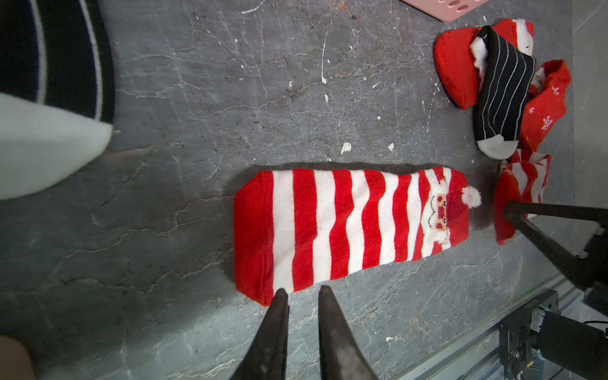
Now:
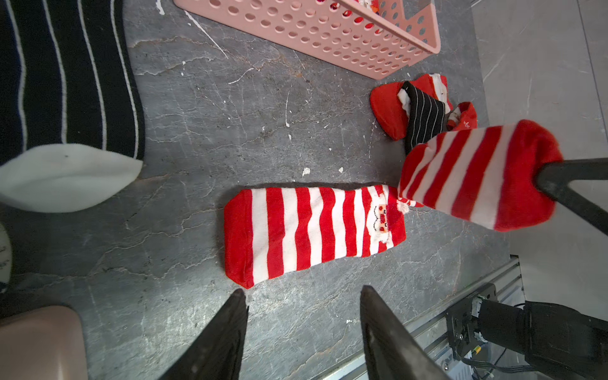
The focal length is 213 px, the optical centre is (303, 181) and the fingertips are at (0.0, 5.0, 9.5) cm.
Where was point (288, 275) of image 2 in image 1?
[318, 285]
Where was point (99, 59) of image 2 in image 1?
out of view
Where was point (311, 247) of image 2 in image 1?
[350, 250]
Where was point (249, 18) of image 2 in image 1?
out of view
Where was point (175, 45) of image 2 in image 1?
out of view
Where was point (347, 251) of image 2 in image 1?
[396, 255]
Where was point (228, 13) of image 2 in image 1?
out of view
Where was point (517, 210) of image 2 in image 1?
out of view
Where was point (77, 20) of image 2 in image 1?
out of view
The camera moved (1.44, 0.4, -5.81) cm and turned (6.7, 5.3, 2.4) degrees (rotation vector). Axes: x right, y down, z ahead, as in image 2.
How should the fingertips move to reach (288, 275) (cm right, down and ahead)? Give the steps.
Match in image 1: (318, 285)
Lens distortion: small
Without the rotation = (318, 285) rotated by (-6.7, -5.3, -2.4) degrees = (304, 317)
Disparity in y = 317 - 275 = 42 px
Pixels from centre = 317 - 181 = 136 px
Depth = (focal length * move down - pixels from centre * move ahead) / disparity = (213 * 0.4 - 136 * (-5.81)) / 42 = (85.2 - (-790.16)) / 42 = 875.36 / 42 = 20.8 cm
Right of the camera ~ -1.4 cm
Down from the camera ~ 8.5 cm
Offset = (right, down, depth) - fingertips = (-1.4, 8.5, 20.8) - (0.0, 5.0, 9.5) = (-1.4, 3.5, 11.3) cm
If I closed now, would that point be between the fingertips? no
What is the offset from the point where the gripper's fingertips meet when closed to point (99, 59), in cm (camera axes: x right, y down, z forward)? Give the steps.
Match in image 1: out of view, so can't triangulate
Depth ~ 14.4 cm
Right of the camera ~ -13.8 cm
Down from the camera ~ -7.8 cm
Offset = (right, down, depth) - fingertips = (-13.8, -7.8, 14.4) - (0.0, 5.0, 9.5) = (-13.8, -12.8, 4.9) cm
If I closed now, would that point be between the fingertips? no
